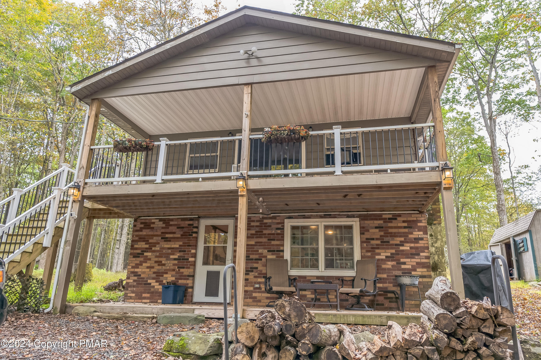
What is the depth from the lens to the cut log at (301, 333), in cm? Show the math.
Opposite edges: (302, 323), (299, 340)
True size across the view ≈ 18.5 cm
Size in the image = √((302 − 299)² + (340 − 323)²) = 17 px
Focal length ≈ 340 px
Distance from the camera = focal length × true size / size in the image = 340 × 18.5 / 17 = 370.0 cm
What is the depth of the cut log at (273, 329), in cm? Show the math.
Opposite edges: (264, 328), (281, 328)
True size across the view ≈ 17.4 cm
Size in the image = 281 − 264 = 17 px
Distance from the camera = focal length × true size / size in the image = 340 × 17.4 / 17 = 348.0 cm
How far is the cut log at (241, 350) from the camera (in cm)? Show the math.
Opposite edges: (231, 352), (251, 352)
True size across the view ≈ 21.1 cm
Size in the image = 251 − 231 = 20 px
Distance from the camera = focal length × true size / size in the image = 340 × 21.1 / 20 = 358.7 cm
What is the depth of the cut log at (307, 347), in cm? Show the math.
Opposite edges: (297, 348), (317, 347)
True size across the view ≈ 21.0 cm
Size in the image = √((317 − 297)² + (348 − 347)²) = 20 px
Distance from the camera = focal length × true size / size in the image = 340 × 21.0 / 20 = 357.0 cm
